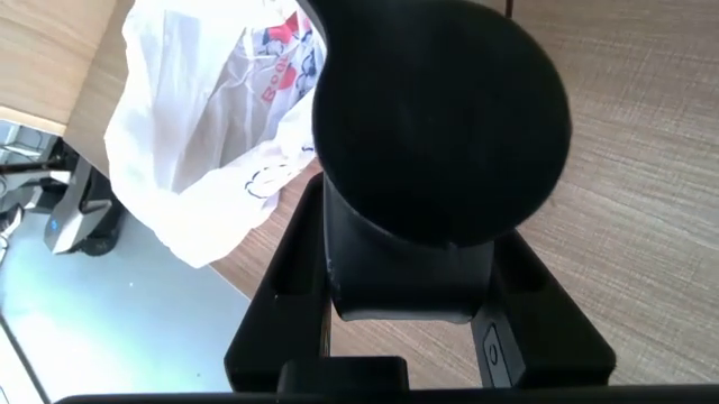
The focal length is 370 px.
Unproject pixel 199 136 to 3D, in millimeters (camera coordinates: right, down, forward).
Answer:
(-183, -73, 417)

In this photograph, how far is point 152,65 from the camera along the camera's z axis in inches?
15.39

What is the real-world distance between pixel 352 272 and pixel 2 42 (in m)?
0.713

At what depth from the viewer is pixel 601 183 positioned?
225 mm

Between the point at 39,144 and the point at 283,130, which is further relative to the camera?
the point at 39,144

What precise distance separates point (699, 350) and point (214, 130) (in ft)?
1.425

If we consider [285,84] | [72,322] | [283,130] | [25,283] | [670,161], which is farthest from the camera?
[25,283]

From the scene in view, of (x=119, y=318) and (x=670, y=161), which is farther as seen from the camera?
(x=119, y=318)

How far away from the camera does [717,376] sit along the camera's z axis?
185 millimetres

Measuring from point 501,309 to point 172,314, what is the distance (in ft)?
5.229

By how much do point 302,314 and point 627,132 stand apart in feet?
0.786

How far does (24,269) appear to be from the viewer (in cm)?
214.6

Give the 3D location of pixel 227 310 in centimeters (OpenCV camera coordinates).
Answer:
(-46.4, 39.0, 128.5)

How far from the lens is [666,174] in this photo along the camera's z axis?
210 millimetres

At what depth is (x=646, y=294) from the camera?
20.4cm

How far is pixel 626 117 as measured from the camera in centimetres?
22.6

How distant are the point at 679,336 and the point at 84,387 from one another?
213.4 cm

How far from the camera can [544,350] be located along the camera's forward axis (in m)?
0.070

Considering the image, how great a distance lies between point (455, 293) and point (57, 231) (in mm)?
1980

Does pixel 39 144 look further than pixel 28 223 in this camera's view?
No

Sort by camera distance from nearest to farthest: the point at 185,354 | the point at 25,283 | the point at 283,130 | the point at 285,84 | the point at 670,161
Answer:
the point at 670,161 < the point at 283,130 < the point at 285,84 < the point at 185,354 < the point at 25,283

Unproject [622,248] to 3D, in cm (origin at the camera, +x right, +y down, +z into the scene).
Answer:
(15.5, 2.9, 21.3)

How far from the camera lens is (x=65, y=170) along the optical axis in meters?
1.610
